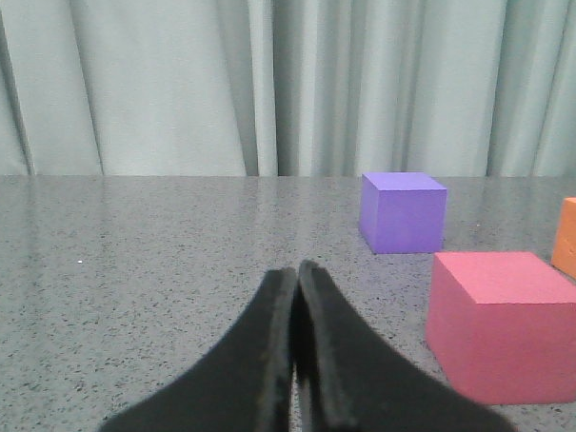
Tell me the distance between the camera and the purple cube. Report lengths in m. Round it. 0.41 metres.
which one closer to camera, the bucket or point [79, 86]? I can't spot any bucket.
